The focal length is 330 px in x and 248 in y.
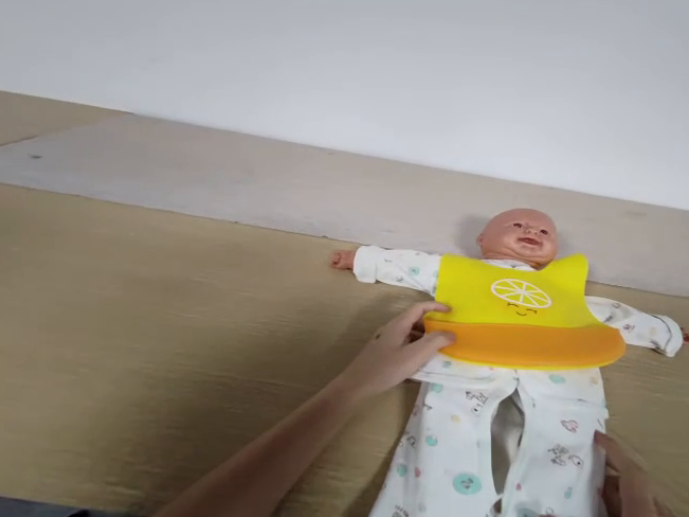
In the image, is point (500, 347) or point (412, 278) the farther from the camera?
point (412, 278)

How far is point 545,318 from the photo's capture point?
0.312 metres

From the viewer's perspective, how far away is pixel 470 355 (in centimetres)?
30.1

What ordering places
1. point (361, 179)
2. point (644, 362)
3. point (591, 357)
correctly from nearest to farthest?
point (591, 357), point (644, 362), point (361, 179)

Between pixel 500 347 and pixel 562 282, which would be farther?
pixel 562 282

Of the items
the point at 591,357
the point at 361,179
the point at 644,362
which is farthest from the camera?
the point at 361,179

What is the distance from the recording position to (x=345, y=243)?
54.1cm

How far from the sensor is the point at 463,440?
10.19 inches

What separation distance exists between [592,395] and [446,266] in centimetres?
24.3

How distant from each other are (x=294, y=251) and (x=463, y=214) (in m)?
0.316

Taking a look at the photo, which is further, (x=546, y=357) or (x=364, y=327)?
(x=364, y=327)

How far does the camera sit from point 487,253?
44.3cm

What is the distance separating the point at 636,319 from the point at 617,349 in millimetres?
121

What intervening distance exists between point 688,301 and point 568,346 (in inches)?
12.32

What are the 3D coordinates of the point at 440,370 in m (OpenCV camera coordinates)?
(0.087, 0.139, 0.300)

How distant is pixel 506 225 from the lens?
417 millimetres

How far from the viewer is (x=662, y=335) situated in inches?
12.77

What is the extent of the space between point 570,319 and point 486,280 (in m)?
0.110

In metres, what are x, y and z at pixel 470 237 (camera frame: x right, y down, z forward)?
(0.217, -0.050, 0.549)

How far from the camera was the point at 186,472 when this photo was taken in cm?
33.0

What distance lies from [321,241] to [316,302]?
0.141 meters

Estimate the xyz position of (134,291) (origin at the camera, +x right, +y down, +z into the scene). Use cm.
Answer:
(-23.6, 5.1, 49.4)

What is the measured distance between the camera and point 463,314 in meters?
0.345
